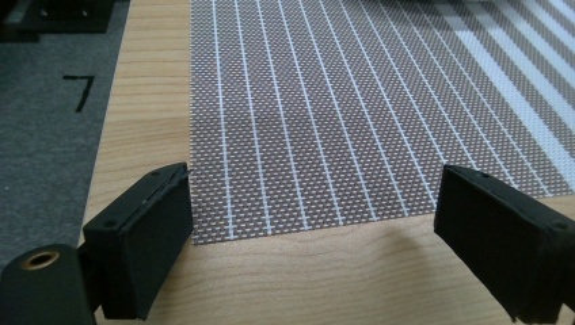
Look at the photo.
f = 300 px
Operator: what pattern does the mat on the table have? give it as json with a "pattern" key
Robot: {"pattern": "stripes"}
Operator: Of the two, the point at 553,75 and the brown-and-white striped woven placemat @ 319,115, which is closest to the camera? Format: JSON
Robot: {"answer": "brown-and-white striped woven placemat @ 319,115"}
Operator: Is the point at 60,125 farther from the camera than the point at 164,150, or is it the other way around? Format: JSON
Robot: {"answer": "point at 60,125"}
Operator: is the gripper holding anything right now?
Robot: no, it's empty
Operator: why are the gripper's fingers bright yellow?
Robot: they're black, not yellow
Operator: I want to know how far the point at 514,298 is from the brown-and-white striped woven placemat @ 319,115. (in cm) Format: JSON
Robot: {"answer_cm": 9}
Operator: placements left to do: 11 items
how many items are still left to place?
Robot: there are 11 items left to place.
